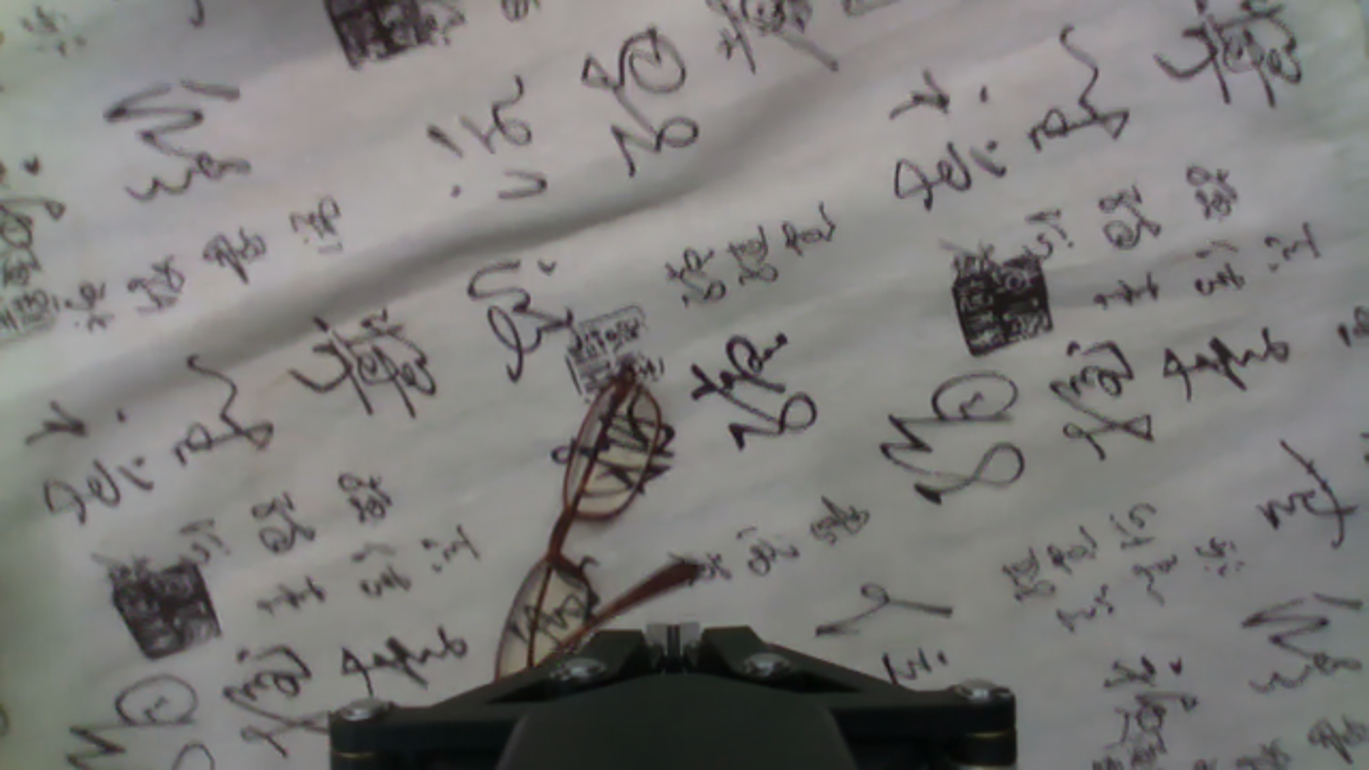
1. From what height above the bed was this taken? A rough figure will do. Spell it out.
thirty-three centimetres
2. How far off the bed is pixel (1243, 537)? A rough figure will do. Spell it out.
zero centimetres
